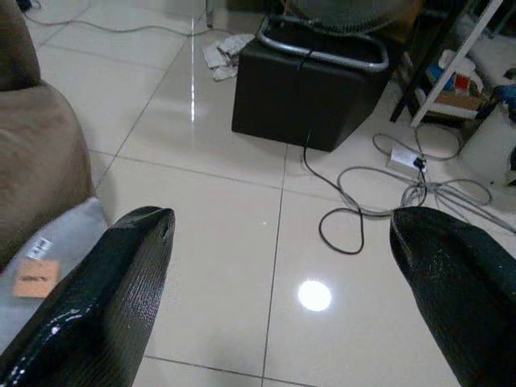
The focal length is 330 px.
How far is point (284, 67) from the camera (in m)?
0.940
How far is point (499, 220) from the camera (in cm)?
106.6
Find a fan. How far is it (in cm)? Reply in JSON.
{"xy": [334, 18], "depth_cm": 91.0}
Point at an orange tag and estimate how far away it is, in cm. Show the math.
Pixel: (36, 278)
Endpoints: (35, 260), (35, 297)
Size in the image = 297 - 260 = 37 px
Actual size ~ 4.7 cm
Distance from the camera = focal length * actual size / size in the image = 330 * 4.7 / 37 = 41.9 cm
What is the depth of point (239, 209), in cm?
95.4
